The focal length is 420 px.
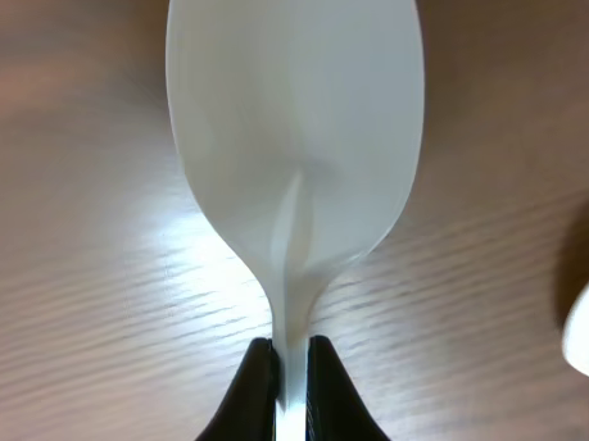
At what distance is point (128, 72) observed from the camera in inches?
4.24

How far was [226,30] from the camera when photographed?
3.93 inches

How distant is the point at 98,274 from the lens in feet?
0.444

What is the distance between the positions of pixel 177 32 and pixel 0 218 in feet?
0.262

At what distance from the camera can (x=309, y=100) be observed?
0.105 metres

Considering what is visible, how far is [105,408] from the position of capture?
0.534 feet

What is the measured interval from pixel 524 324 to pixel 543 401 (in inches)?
1.75

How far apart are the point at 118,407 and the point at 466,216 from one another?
0.148 metres

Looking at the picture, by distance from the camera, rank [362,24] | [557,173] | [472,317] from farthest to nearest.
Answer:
[472,317] → [557,173] → [362,24]

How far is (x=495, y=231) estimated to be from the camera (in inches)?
5.28

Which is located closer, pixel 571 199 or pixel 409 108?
pixel 409 108

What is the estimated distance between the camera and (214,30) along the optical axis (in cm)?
10.0

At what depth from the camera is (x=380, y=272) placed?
0.139 meters

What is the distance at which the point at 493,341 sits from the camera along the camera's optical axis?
0.509 ft

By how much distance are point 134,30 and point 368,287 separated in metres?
0.104

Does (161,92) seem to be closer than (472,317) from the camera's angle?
Yes

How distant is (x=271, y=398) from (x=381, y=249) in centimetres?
7.3

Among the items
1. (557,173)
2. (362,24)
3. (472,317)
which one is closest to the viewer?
(362,24)

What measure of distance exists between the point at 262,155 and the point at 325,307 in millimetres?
62

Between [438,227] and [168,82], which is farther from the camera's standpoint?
[438,227]

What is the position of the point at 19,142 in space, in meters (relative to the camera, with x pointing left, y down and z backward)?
(0.077, -0.022, -0.114)

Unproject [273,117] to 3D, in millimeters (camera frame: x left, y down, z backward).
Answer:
(5, -26, -106)

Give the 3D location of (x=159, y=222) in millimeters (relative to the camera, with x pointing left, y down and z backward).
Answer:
(42, 1, -128)
